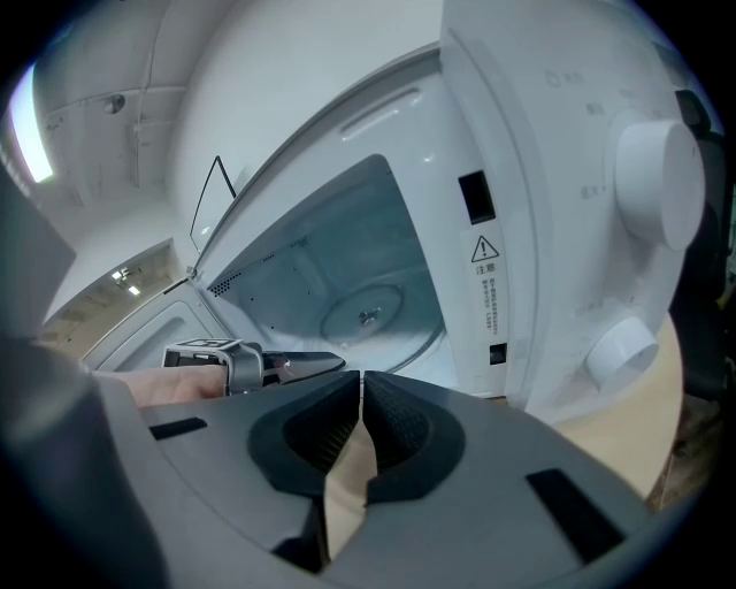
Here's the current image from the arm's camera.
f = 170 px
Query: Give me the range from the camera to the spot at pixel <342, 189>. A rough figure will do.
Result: 94 millimetres
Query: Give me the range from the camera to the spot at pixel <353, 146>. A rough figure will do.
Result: 68 millimetres
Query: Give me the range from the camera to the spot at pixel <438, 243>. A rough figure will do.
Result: 81 millimetres
